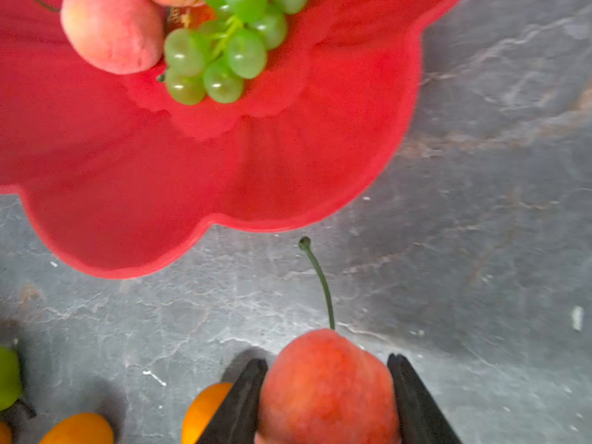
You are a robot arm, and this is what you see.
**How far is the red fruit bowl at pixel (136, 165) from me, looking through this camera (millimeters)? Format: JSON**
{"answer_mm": 150}

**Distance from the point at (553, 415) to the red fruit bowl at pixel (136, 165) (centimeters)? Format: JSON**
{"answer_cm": 21.4}

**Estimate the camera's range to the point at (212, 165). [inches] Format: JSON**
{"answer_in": 5.6}

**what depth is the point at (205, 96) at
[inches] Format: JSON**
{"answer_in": 6.2}

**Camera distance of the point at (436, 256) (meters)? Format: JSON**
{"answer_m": 0.126}

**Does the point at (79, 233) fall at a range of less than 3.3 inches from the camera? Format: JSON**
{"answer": false}

